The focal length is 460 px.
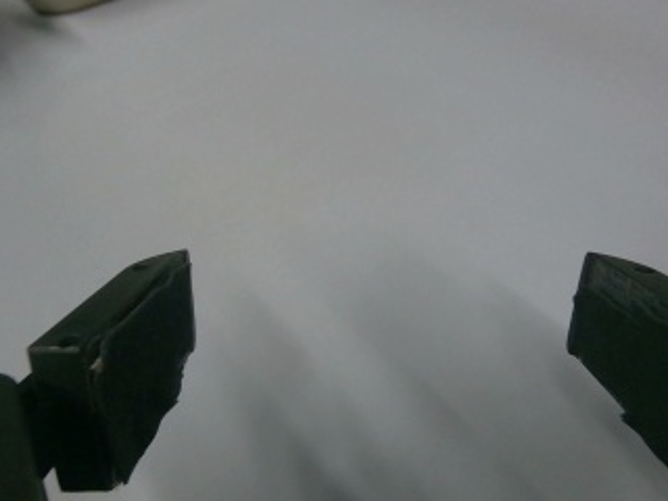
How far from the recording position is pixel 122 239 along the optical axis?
0.179 meters

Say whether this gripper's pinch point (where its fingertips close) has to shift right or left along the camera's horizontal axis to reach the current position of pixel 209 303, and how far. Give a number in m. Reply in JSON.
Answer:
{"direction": "left", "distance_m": 0.052}

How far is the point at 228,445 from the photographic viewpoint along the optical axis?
125 mm

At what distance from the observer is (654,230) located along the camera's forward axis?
0.528ft

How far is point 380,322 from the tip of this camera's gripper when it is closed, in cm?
3.7

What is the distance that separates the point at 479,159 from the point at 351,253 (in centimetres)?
7.3

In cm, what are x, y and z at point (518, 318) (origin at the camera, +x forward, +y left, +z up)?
(14.3, -5.8, -2.1)

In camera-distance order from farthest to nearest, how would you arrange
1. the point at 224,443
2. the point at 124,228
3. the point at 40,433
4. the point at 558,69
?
the point at 558,69
the point at 124,228
the point at 224,443
the point at 40,433

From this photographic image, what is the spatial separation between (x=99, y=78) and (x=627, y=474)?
0.304m

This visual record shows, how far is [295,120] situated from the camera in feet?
0.728

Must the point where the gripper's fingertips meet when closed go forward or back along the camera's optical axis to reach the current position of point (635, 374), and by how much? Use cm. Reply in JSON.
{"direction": "back", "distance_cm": 3.7}

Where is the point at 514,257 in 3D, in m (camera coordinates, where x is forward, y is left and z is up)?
(0.158, -0.063, -0.003)

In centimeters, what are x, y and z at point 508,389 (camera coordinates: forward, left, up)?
(12.8, -4.9, -3.9)

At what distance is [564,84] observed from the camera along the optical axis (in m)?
0.224

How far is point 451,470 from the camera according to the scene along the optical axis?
117mm

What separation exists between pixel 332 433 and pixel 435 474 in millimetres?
29

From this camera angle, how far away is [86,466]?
0.064 metres

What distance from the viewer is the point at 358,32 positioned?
27.7cm

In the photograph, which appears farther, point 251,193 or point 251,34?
point 251,34

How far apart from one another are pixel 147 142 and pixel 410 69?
0.141 m

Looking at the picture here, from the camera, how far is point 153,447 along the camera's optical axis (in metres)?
0.126

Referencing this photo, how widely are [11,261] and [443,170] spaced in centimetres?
17.6

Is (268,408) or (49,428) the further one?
(268,408)

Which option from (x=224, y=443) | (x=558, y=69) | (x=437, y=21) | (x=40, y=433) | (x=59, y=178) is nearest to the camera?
(x=40, y=433)

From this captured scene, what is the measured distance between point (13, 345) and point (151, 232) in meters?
0.060

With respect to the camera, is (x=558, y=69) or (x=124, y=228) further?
(x=558, y=69)

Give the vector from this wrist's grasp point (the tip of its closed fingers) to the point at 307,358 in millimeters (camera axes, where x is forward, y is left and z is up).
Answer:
(28, 17, -27)
